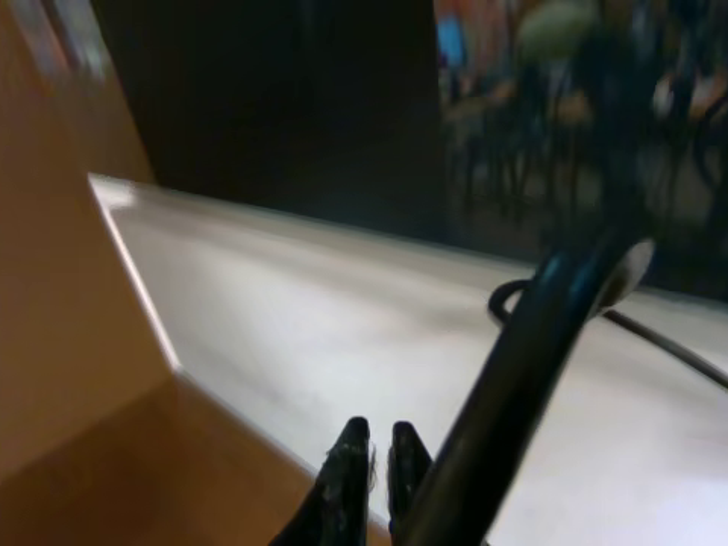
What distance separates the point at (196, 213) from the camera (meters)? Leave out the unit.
0.649
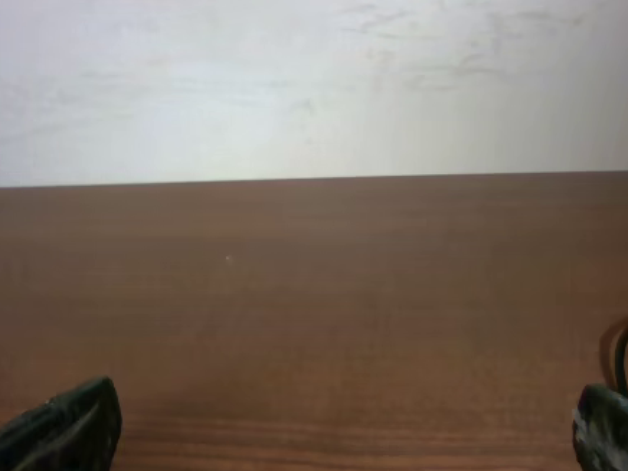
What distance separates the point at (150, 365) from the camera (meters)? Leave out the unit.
0.353
